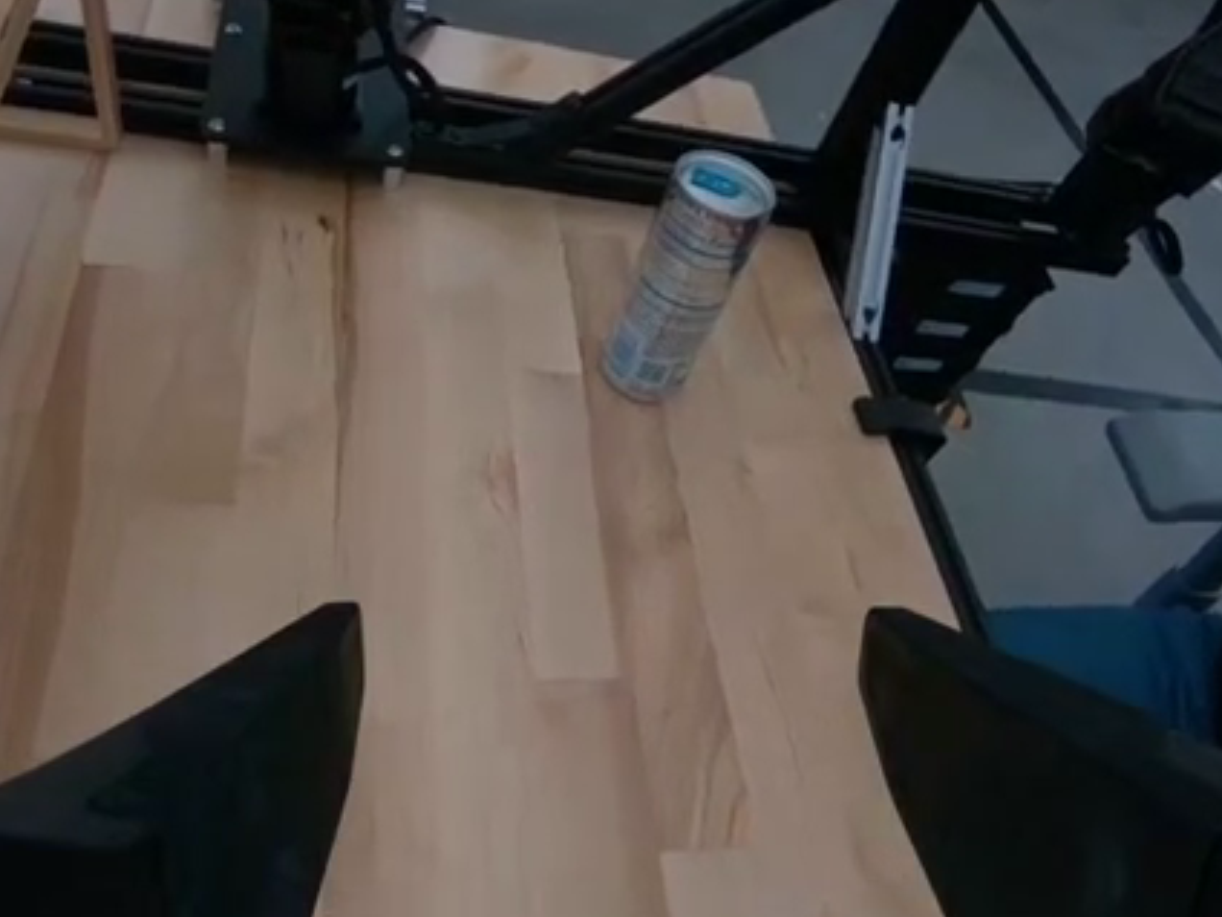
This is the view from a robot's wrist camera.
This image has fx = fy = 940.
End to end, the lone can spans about 14.1 centimeters.
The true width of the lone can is 4.9 centimeters.
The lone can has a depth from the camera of 47.0 centimeters.
